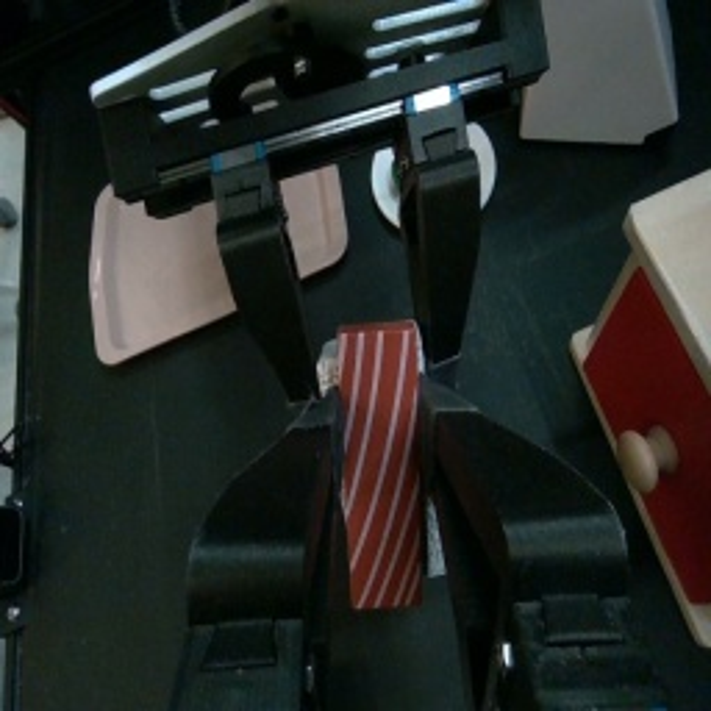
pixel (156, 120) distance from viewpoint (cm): 12
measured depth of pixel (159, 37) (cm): 49
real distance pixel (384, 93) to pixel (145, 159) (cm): 7
